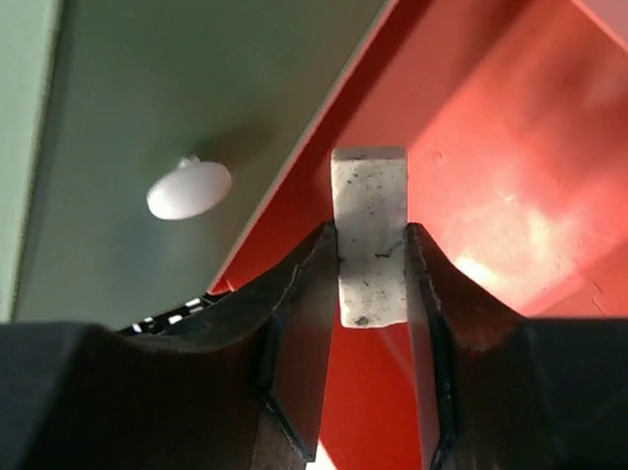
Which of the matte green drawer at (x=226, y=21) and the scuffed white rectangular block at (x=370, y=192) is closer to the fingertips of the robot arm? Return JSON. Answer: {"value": "scuffed white rectangular block"}
